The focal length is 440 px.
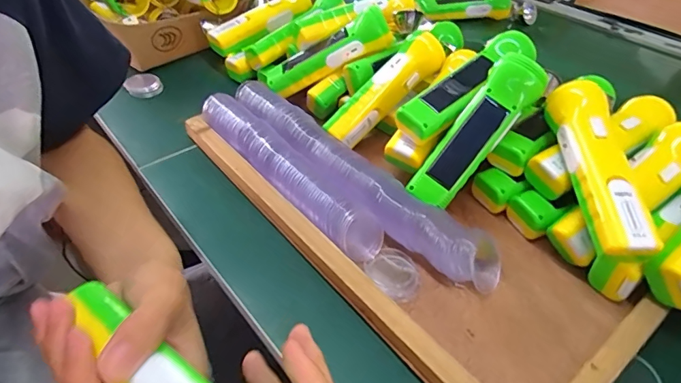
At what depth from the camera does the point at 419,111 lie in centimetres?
43.4

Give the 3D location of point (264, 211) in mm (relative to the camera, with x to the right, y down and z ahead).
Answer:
(-76, 20, 441)

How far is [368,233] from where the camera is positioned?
0.404 metres

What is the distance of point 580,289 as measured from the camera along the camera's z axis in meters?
0.384

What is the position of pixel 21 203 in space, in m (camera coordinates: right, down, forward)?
(-0.210, 0.008, 0.292)

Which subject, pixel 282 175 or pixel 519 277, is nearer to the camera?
pixel 519 277

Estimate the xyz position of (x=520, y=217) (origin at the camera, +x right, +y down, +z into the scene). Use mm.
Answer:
(173, 25, 427)

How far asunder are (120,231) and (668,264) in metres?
0.419

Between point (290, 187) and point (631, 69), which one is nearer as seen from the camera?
point (290, 187)

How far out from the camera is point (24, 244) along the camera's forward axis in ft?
1.352

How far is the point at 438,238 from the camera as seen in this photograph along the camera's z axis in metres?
0.389

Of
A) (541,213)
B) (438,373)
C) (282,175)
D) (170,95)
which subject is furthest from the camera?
(170,95)

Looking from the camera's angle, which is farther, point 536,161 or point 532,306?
point 536,161

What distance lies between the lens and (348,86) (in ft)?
1.776

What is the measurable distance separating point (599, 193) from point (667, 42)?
25.24 inches

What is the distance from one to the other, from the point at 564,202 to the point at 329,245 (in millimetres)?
215

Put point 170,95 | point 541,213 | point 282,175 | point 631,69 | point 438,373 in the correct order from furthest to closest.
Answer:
1. point 631,69
2. point 170,95
3. point 282,175
4. point 541,213
5. point 438,373

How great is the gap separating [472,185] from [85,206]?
366mm

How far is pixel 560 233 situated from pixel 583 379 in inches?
4.91

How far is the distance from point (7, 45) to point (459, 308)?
1.221 ft

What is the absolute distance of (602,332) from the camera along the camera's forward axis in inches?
13.77

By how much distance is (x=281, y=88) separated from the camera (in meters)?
0.553

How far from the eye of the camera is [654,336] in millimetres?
348
